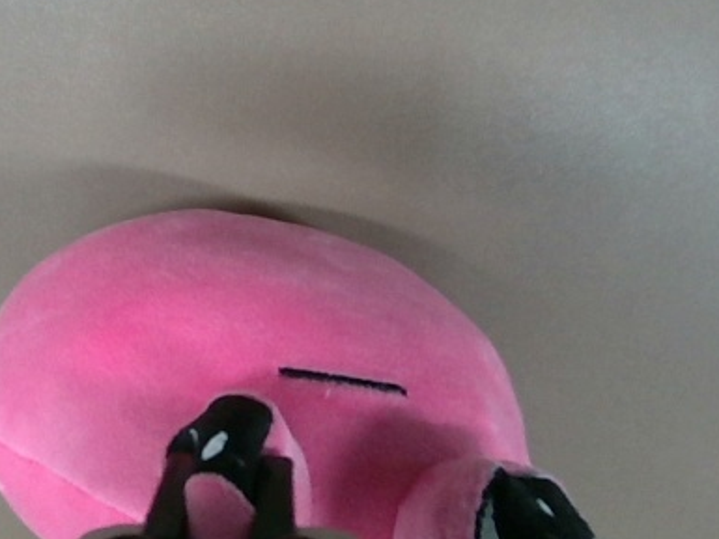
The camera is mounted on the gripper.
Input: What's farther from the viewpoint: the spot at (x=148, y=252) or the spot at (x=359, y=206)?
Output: the spot at (x=359, y=206)
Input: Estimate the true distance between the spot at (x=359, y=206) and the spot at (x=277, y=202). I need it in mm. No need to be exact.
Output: approx. 33 mm
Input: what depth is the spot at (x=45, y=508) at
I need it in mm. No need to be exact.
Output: approx. 196 mm
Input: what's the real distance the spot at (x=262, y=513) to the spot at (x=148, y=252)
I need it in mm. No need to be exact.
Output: approx. 104 mm
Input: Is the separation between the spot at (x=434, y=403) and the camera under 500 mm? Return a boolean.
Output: true
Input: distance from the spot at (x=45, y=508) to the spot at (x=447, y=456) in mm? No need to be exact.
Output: approx. 112 mm
